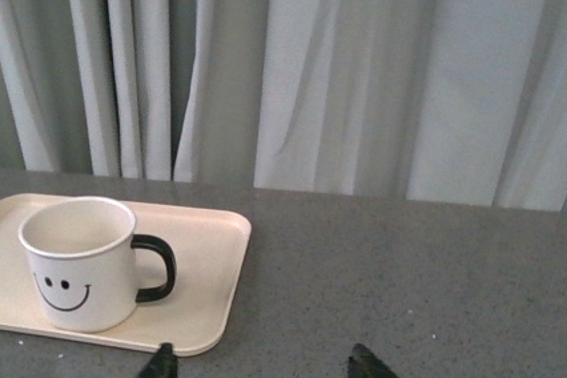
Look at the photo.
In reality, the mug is 11 centimeters wide.
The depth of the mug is 48 centimeters.
